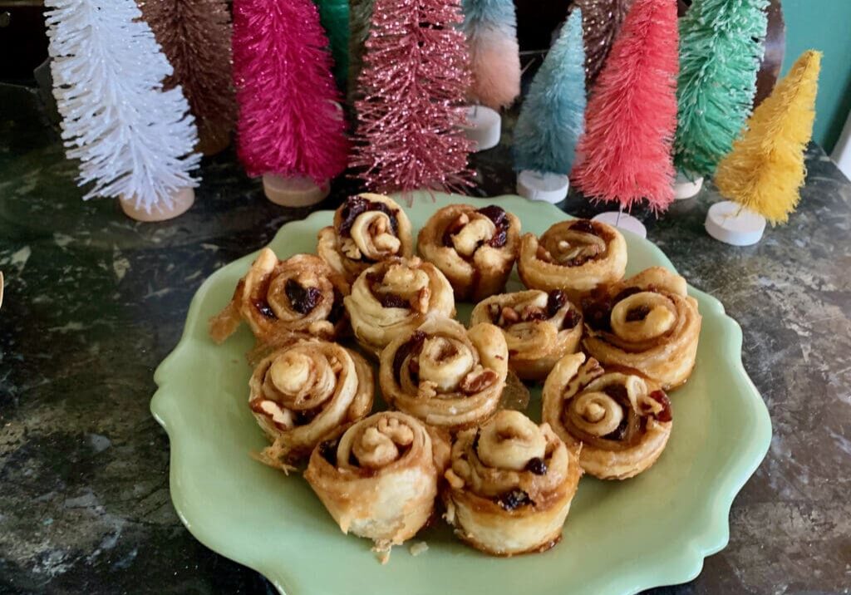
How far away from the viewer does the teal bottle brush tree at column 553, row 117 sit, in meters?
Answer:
The teal bottle brush tree at column 553, row 117 sits about 0.608 m away.
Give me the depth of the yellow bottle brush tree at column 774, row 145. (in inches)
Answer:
I'd estimate 22.7 in.
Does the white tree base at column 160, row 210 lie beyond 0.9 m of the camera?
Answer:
No
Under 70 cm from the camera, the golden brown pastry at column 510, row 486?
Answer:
Yes
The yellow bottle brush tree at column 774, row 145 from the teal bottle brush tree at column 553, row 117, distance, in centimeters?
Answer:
Somewhere around 11.1 cm.
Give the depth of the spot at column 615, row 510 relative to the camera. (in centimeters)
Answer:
The spot at column 615, row 510 sits about 47.0 cm away.
